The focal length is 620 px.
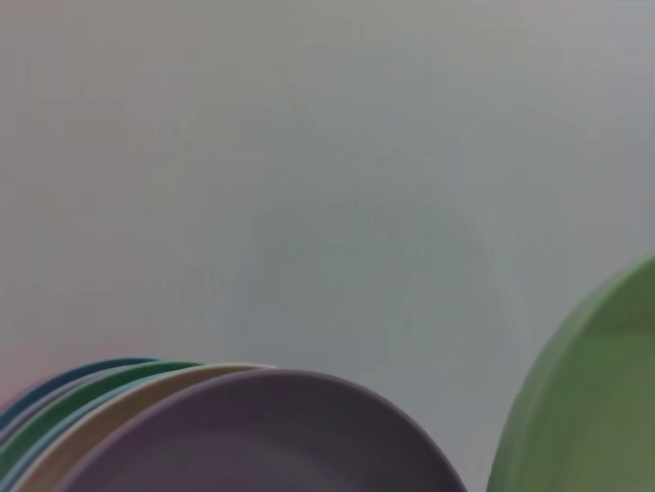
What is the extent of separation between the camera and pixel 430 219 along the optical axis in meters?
0.50

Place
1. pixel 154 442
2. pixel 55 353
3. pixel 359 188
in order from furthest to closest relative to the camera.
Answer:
pixel 359 188
pixel 55 353
pixel 154 442

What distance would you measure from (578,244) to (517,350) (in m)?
0.11

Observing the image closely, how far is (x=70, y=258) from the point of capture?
0.41m

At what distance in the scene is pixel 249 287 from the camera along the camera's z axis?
0.45 meters

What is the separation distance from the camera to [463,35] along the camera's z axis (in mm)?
511

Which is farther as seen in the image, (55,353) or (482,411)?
(482,411)

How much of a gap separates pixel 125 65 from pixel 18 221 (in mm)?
126

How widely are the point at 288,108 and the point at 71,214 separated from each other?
0.17 m

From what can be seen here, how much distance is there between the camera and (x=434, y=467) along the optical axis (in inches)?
10.57

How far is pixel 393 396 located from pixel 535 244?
175mm

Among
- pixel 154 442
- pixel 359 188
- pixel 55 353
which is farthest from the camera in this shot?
pixel 359 188

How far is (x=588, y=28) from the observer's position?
545mm

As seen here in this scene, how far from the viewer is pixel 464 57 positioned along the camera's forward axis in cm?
51.1

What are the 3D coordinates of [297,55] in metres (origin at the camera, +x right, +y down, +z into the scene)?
(-0.017, -0.144, 0.468)

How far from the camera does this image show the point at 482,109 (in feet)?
1.69

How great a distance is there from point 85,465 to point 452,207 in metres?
0.37

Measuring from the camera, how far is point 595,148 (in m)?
0.54

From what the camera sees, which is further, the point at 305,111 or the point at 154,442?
the point at 305,111

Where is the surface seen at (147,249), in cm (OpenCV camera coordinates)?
(-11.9, 0.1, 43.1)

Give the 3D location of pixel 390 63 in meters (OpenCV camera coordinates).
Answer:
(0.055, -0.146, 0.491)

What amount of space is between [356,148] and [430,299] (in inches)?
5.20

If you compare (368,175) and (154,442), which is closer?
(154,442)
